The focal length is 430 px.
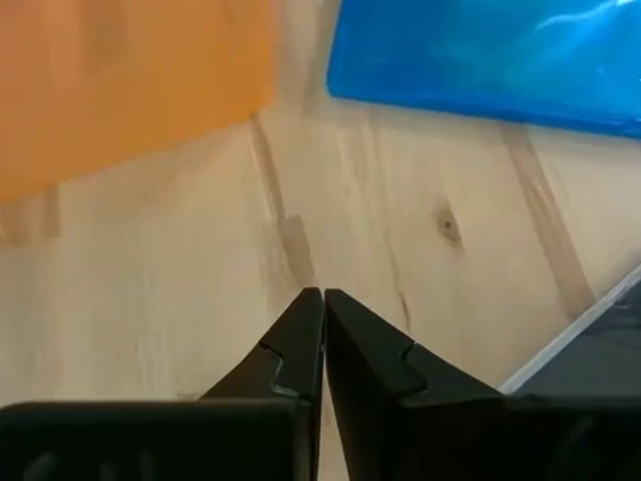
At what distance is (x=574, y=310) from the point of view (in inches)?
7.22

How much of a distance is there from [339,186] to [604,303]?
0.118 metres

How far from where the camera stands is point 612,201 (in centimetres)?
19.5

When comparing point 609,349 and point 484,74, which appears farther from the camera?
point 484,74

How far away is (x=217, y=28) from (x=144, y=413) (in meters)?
0.226

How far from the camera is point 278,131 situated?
20.5cm

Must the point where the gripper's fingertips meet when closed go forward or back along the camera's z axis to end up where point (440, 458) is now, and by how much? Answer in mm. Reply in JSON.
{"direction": "back", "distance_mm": 64}

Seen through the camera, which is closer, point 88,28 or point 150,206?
point 150,206

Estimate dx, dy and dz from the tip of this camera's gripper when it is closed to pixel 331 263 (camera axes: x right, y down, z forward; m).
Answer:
(0.002, -0.008, 0.079)

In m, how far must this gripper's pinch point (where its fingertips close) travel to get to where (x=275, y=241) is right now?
0.086

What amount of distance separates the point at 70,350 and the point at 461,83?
0.211m

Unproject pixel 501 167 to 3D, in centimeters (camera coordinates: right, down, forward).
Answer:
(8.0, -3.3, 19.9)

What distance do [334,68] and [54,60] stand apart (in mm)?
147

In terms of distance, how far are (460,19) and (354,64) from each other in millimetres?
56

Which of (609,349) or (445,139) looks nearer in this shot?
(609,349)

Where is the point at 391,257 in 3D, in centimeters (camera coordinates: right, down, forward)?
(3.0, 0.7, 18.9)

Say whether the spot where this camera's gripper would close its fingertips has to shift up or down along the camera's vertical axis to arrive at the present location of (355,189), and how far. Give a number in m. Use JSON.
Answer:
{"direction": "up", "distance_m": 0.041}

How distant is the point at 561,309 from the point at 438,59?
0.403ft

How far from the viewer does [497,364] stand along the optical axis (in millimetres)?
178

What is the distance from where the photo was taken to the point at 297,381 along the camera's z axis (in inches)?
2.44

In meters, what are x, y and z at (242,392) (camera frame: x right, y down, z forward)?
(-0.011, 0.021, 0.058)

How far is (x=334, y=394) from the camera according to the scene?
0.091 meters

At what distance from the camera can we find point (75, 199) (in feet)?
0.645

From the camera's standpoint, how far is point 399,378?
6.3cm

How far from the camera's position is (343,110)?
0.679 feet
